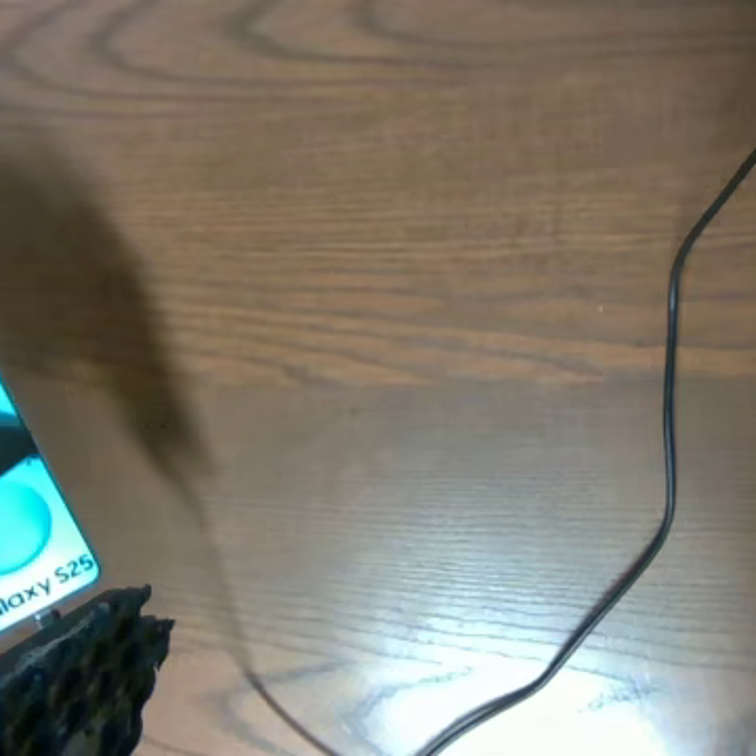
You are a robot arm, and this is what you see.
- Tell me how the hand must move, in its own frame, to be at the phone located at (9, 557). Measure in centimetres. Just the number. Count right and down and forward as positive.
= [-24.3, 16.8, 21.4]
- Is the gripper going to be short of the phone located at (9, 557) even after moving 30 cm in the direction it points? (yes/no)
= no
